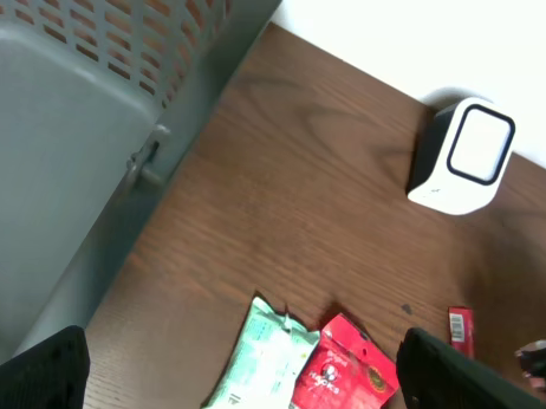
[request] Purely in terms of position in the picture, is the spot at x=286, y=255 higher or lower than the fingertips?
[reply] Higher
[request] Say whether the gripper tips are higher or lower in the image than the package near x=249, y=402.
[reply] Higher
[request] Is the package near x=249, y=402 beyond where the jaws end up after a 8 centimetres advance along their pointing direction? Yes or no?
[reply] Yes
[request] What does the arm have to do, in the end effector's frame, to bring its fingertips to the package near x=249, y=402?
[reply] Right 1.0 centimetres, down 26.4 centimetres, forward 18.8 centimetres
